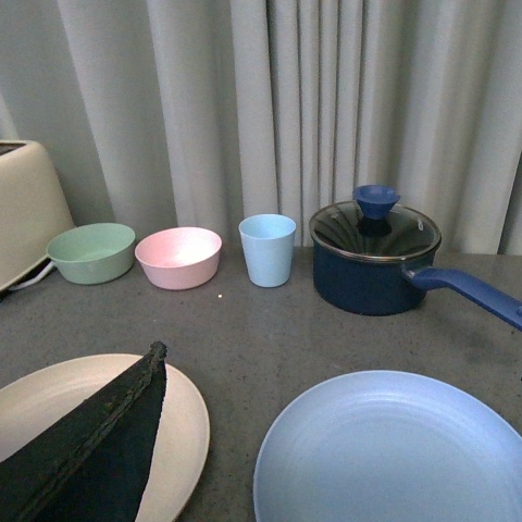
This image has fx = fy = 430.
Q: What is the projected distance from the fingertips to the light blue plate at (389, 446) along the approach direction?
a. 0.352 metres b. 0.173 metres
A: b. 0.173 metres
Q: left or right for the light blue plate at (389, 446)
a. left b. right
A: b. right
